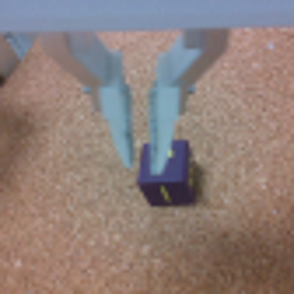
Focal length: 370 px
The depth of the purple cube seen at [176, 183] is 242 mm.
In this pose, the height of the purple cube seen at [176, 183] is 38 mm.
